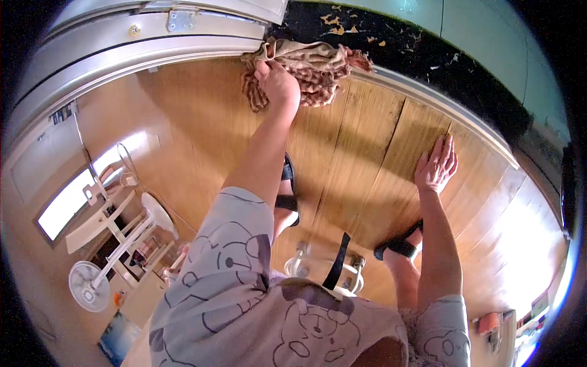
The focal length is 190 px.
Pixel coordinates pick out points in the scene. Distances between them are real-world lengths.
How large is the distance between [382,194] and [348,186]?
99 millimetres

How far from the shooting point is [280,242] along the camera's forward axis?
0.786 meters

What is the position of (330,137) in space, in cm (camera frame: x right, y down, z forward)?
(10.1, -13.1, 44.2)

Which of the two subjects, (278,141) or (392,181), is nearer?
(278,141)

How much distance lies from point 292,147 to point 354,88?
0.747 feet

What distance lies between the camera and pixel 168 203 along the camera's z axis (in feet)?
3.492

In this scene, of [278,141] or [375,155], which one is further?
[375,155]

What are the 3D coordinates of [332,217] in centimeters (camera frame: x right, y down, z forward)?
(14.0, 8.3, 59.3)

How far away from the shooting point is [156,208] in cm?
117.4

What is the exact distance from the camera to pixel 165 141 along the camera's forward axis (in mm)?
711

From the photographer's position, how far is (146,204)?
47.28 inches

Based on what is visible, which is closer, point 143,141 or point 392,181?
point 392,181

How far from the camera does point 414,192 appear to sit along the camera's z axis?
17.16 inches

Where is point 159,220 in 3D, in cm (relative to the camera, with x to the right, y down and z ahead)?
(-104.3, 24.0, 124.5)

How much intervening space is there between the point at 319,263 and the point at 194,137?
2.424ft

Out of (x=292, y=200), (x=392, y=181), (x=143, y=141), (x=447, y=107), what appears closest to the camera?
(x=447, y=107)

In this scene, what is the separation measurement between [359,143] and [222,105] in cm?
40.0

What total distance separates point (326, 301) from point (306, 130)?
0.380 m

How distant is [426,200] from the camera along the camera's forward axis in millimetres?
354

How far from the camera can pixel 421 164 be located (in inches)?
14.59

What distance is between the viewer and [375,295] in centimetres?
82.8

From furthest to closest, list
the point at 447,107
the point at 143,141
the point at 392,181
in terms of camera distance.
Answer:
1. the point at 143,141
2. the point at 392,181
3. the point at 447,107

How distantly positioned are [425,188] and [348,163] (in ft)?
0.692
